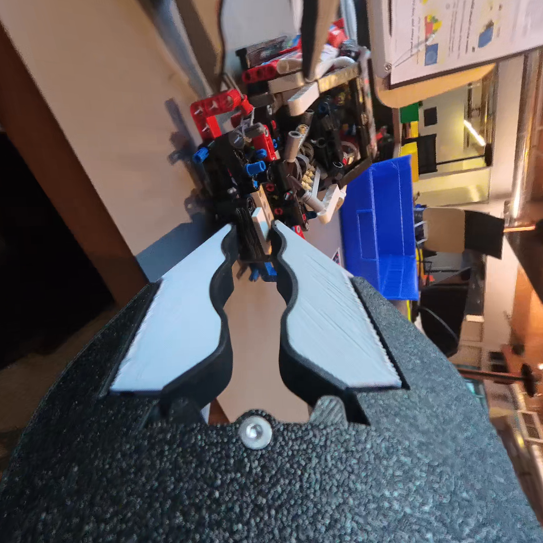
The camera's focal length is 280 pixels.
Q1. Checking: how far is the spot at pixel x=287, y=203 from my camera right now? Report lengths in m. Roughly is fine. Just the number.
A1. 0.16

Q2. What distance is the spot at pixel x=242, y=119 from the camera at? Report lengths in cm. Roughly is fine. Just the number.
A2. 15

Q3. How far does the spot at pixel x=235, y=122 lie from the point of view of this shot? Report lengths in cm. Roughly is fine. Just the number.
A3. 15

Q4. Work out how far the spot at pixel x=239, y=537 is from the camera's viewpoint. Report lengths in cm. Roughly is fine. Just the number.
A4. 4

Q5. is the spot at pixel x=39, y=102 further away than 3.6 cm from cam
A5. Yes

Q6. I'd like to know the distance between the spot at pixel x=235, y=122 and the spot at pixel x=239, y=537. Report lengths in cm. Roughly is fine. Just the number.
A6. 16

